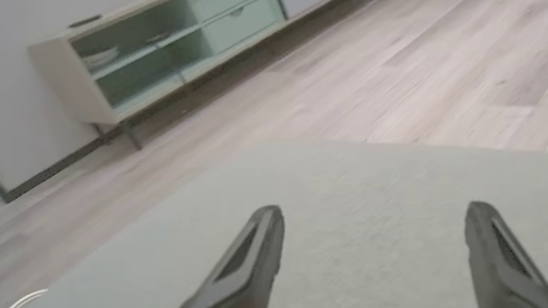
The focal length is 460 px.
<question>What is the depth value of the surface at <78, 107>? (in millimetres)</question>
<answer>2098 mm</answer>
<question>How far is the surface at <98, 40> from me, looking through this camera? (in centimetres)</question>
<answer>204.4 cm</answer>
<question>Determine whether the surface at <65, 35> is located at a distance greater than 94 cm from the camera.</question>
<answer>yes</answer>
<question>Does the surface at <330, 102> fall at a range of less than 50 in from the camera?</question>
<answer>no</answer>
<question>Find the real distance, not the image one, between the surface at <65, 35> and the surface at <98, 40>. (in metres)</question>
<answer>0.167 m</answer>
